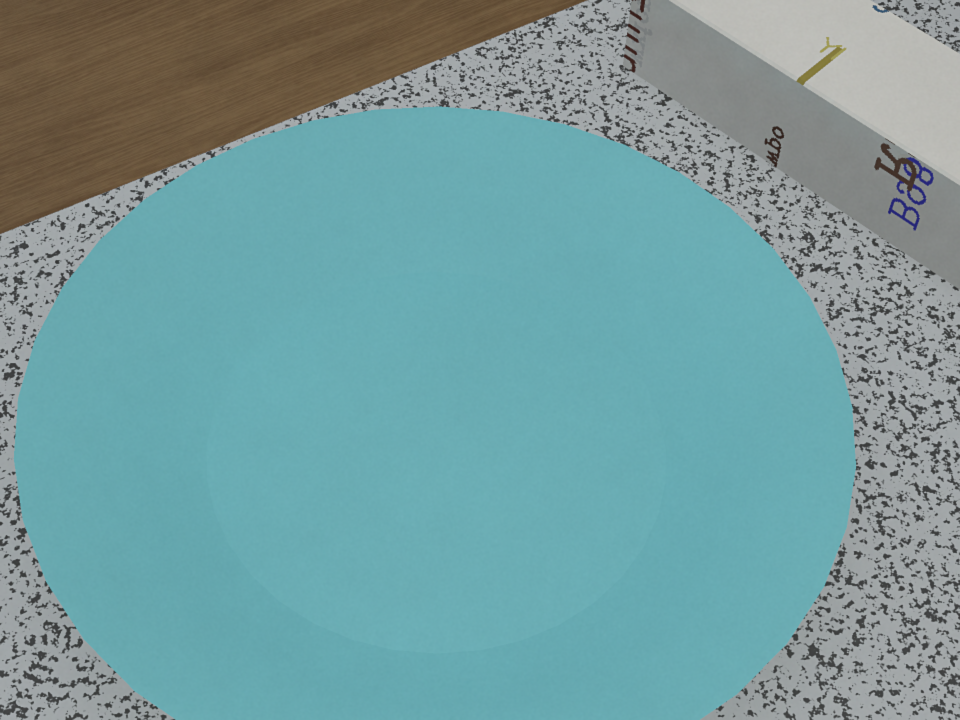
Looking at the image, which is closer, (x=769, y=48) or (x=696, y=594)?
(x=696, y=594)

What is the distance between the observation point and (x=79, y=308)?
17.53 inches

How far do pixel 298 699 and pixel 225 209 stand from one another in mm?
144

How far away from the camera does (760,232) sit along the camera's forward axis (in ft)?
1.634

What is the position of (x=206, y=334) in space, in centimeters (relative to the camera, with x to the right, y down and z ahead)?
(-7.1, -0.7, 45.9)

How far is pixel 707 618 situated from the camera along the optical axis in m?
0.406

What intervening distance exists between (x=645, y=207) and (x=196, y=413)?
5.19 inches

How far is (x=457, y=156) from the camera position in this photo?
1.598 ft

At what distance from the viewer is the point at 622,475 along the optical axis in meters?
0.442

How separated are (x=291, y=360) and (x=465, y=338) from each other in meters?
0.046

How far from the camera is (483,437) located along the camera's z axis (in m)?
0.447

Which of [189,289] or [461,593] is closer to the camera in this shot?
[461,593]

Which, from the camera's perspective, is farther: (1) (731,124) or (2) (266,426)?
(1) (731,124)

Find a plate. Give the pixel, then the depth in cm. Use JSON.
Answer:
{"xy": [434, 432], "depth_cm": 44.8}

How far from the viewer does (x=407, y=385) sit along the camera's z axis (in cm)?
45.6

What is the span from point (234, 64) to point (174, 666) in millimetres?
1214

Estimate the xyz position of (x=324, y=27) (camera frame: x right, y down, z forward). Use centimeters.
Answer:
(-13.9, -29.7, 158.2)

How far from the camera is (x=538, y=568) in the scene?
0.425 metres
